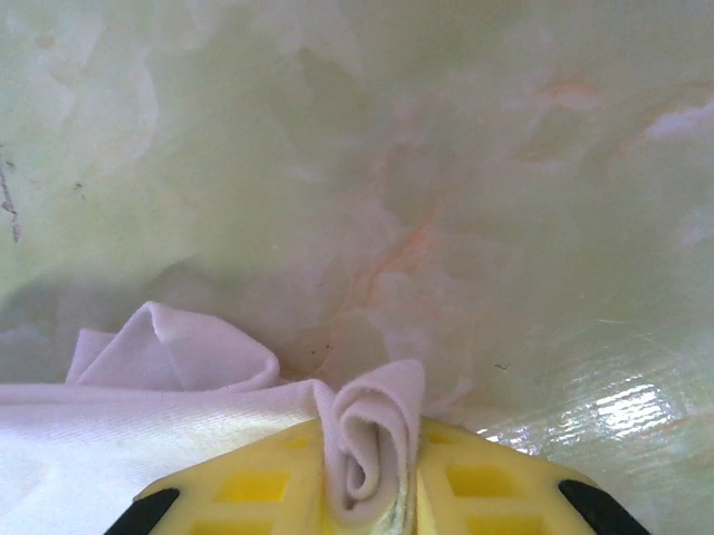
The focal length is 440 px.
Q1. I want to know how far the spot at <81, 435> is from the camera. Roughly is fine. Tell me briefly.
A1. The spot at <81, 435> sits about 0.11 metres away.

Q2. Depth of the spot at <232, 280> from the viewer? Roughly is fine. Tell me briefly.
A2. It's roughly 0.11 metres from the lens.

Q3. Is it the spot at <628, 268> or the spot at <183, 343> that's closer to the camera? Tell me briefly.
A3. The spot at <628, 268>, I think.

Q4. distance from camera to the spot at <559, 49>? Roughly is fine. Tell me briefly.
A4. The camera is 0.09 metres from the spot at <559, 49>.

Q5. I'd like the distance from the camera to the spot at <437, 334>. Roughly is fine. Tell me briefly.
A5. The camera is 0.10 metres from the spot at <437, 334>.

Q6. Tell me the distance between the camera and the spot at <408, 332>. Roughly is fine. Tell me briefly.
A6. About 0.10 metres.

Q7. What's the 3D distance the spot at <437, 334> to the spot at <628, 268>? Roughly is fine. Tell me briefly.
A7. 0.04 metres

